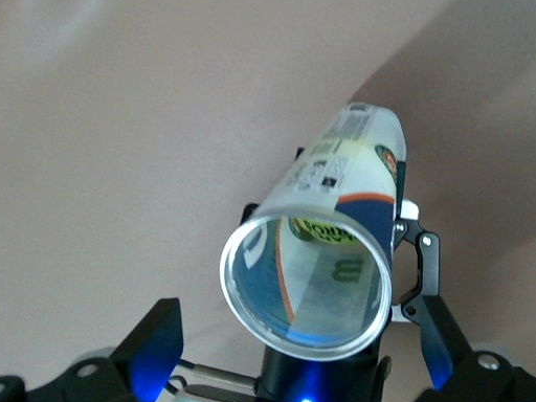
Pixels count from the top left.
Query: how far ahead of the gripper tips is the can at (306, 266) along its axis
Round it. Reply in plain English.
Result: 5cm forward.
